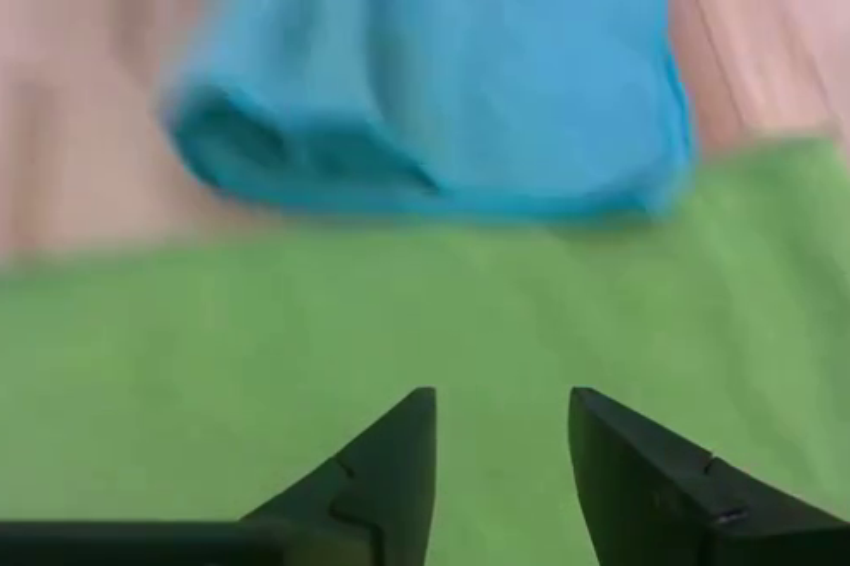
Along where the gripper points, the separation between its tips and the green towel at (133, 386) is 60 millimetres.
Along where the gripper points, the separation between its tips and the blue towel at (469, 108) is 154 millimetres.
The planar move that aligns the end effector with the blue towel at (469, 108) is 3 millimetres left and 53 millimetres up.
Compared with the fingertips, the green towel at (133, 386) sits off to the side by 111 millimetres left.
